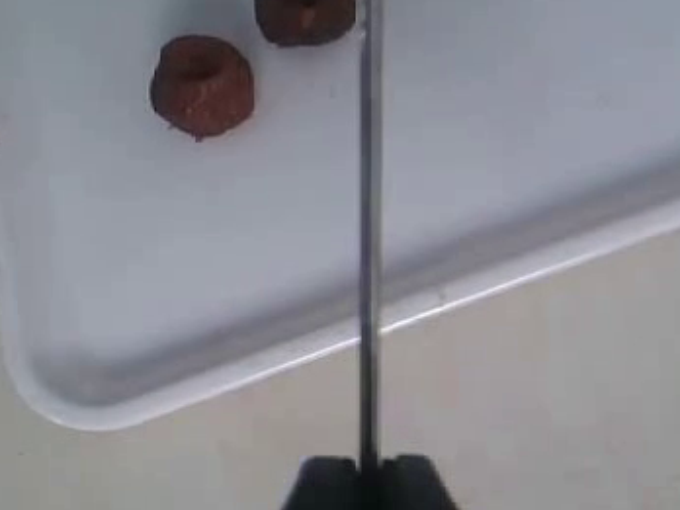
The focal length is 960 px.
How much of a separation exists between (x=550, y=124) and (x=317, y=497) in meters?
0.171

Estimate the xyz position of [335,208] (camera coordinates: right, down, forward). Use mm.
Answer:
(-1, -13, 260)

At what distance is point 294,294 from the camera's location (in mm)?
255

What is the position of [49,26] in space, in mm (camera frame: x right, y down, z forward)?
(-90, -71, 304)

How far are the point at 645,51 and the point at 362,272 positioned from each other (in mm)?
94

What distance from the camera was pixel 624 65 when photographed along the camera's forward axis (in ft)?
0.827

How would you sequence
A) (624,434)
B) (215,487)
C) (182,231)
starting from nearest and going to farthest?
1. (624,434)
2. (215,487)
3. (182,231)

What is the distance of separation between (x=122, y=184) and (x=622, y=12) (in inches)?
5.78

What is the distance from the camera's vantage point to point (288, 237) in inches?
10.26

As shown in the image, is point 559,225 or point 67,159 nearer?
point 559,225

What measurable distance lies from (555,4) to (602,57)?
0.069ft

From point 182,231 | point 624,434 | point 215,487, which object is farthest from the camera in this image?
point 182,231

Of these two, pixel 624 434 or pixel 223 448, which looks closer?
pixel 624 434

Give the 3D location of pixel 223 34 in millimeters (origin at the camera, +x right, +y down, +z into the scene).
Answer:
(-34, -66, 287)

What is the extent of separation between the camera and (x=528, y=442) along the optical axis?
9.00 inches

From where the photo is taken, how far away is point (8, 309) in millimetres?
267

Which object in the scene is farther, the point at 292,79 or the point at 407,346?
the point at 292,79

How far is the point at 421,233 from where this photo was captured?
0.251m

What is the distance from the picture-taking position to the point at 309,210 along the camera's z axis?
0.858ft

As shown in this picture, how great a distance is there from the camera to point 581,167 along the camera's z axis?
246mm

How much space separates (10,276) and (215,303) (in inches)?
2.36

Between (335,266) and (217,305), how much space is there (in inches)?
1.32

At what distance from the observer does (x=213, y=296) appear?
0.260 m
